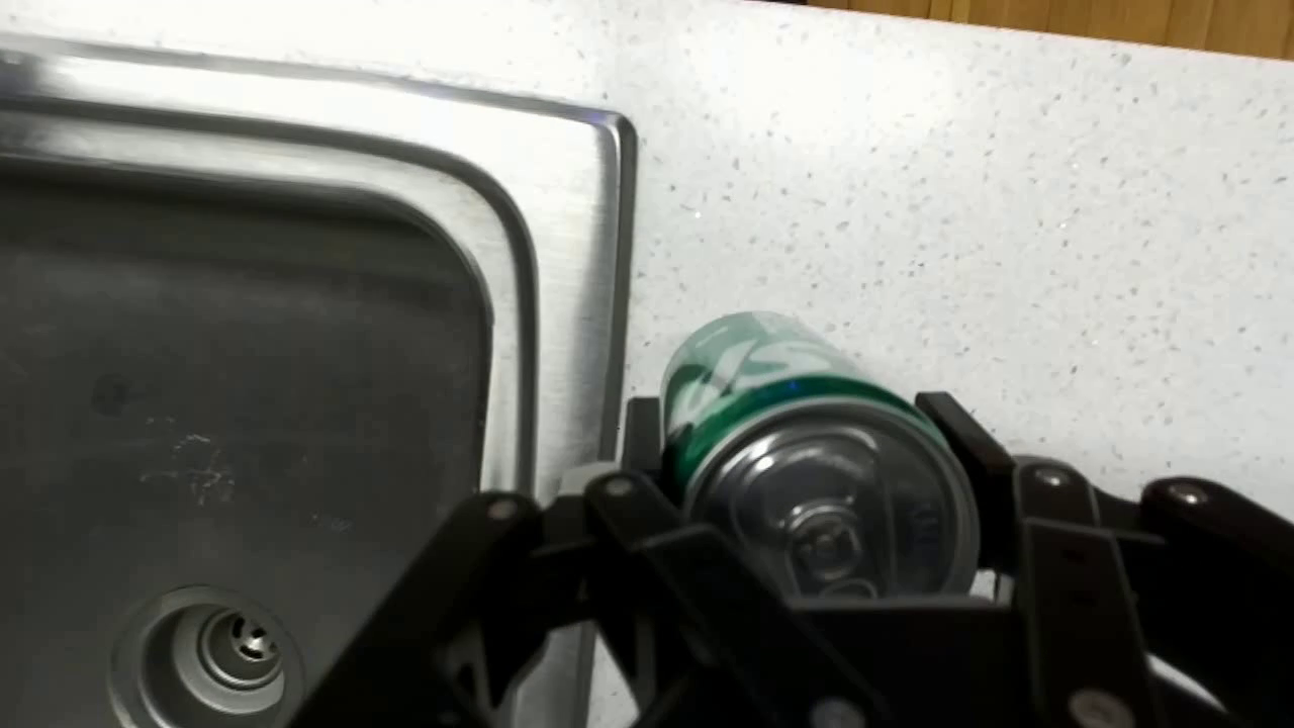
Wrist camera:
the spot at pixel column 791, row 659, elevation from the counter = 20.1 cm
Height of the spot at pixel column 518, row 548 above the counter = 16.5 cm
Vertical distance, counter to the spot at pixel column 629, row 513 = 16.3 cm
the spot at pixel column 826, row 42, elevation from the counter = 0.0 cm
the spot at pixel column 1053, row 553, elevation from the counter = 18.2 cm
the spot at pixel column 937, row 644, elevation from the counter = 19.0 cm
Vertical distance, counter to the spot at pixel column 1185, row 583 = 16.1 cm
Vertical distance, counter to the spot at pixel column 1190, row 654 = 16.1 cm
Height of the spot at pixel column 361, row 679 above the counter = 19.6 cm
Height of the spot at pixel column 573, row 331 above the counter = 0.0 cm
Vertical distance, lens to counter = 27.2 cm
